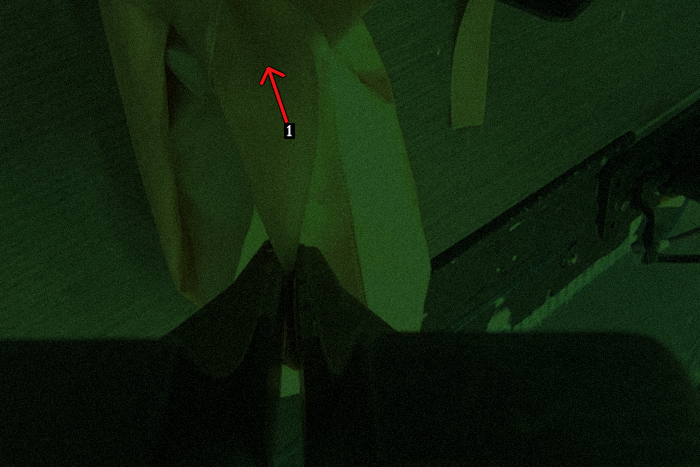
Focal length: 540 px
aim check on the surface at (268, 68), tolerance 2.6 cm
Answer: no
